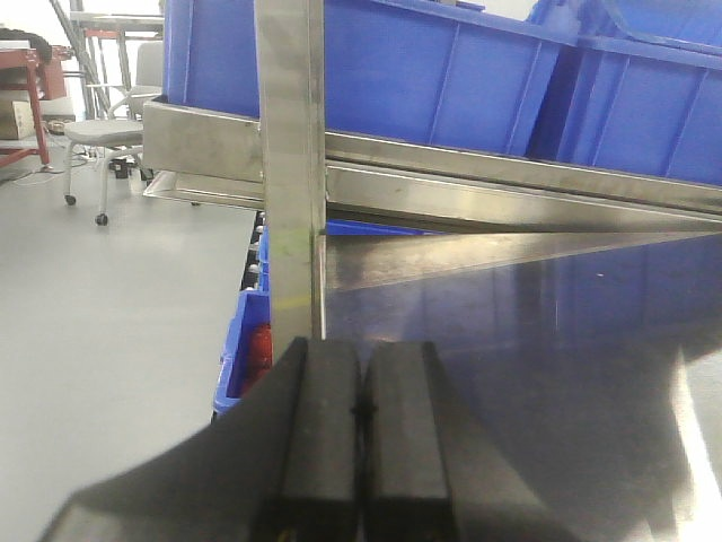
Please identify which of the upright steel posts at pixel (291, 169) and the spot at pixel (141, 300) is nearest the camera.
Of the upright steel posts at pixel (291, 169) and the spot at pixel (141, 300), the one in front from the camera's view is the upright steel posts at pixel (291, 169).

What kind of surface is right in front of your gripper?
A shiny, reflective metal surface.

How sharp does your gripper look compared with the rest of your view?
The gripper looks dark and blurry, while the things beyond it are clearer.

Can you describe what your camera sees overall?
I'm looking across a shiny metal surface next to an upright metal post, with big blue plastic bins resting on metal rails above it. More blue plastic and something red can be seen lower down behind the post. Off to the left is a pale floor with a wheeled chair and a red-framed piece of furniture in the background.

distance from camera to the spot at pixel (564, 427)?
In this image, the depth of the spot at pixel (564, 427) is roughly 0.310 m.

